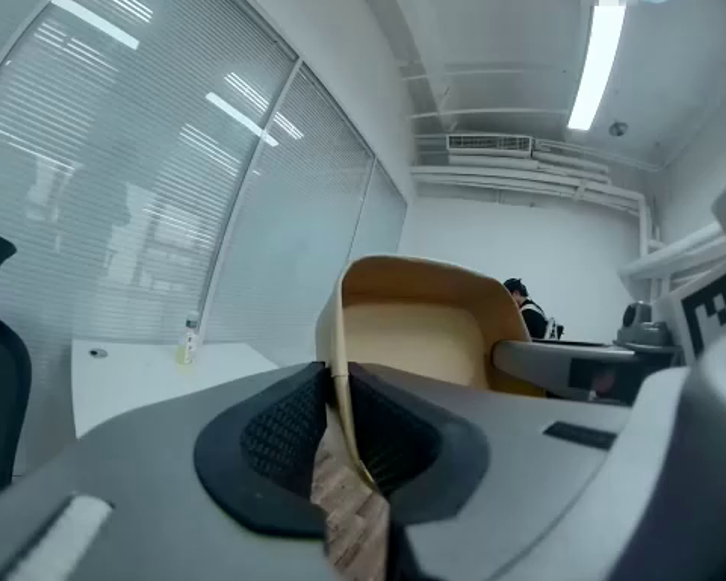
[request] How much farther than the spot at [215, 253] is the spot at [472, 126] from the camera, in feet? Reply in plain English.
[reply] Roughly 5 feet.
[request] Which is the more faraway one, the spot at [359, 150] or the spot at [386, 161]? Reply in plain English.
[reply] The farther one is the spot at [386, 161].
[request] Compute the depth of the spot at [254, 298] in camera coordinates. (Unit: feet) Reply in plain English.
[reply] It's about 4 feet away.
[request] Please tell me whether the spot at [406, 239] or the spot at [510, 135] is farther from the camera. Reply in plain English.
[reply] The spot at [406, 239] is further.
[request] Estimate how far the spot at [386, 161] lies from the spot at [472, 126] in the physical scene. (Unit: feet) Reply in plain English.
[reply] They're about 5 feet apart.
